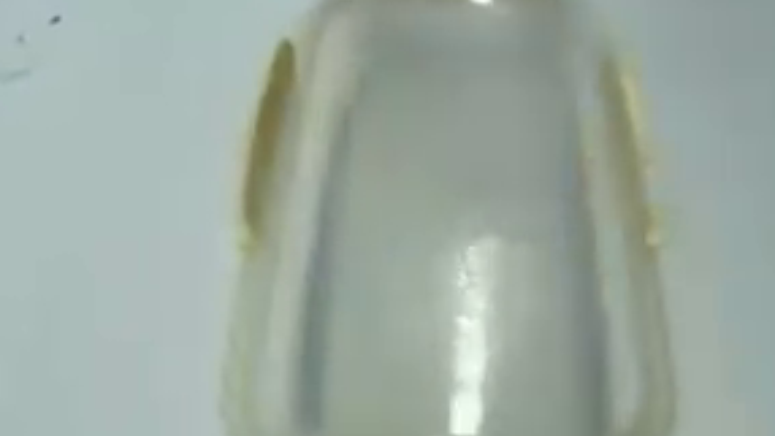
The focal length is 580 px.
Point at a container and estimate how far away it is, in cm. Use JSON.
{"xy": [453, 326], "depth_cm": 19.4}
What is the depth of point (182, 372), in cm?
20.7
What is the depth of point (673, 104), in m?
0.263
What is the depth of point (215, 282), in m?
0.226
